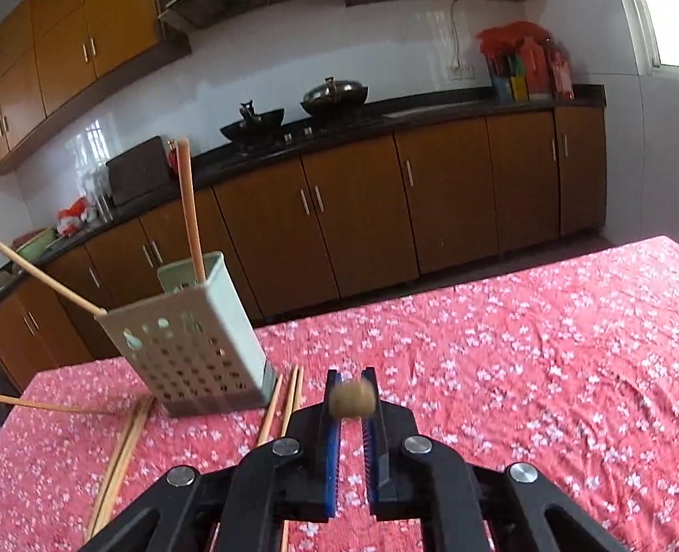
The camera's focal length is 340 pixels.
1. Order pixel (259,75) and the table @ (572,378) by distance to the camera: which is closest?
the table @ (572,378)
2. Pixel (294,123) and the pale green perforated utensil holder @ (186,334): which one is nearer to the camera?
the pale green perforated utensil holder @ (186,334)
3. What's the camera's distance to pixel (414,84)?
168 centimetres
4. Now determine: pixel (402,237) or pixel (211,498), which is farther from the camera?
pixel (402,237)
5. For this image, determine the depth of pixel (563,225).
149 centimetres
6. Where along the depth axis is pixel (129,102), counting from the camera?
157 centimetres
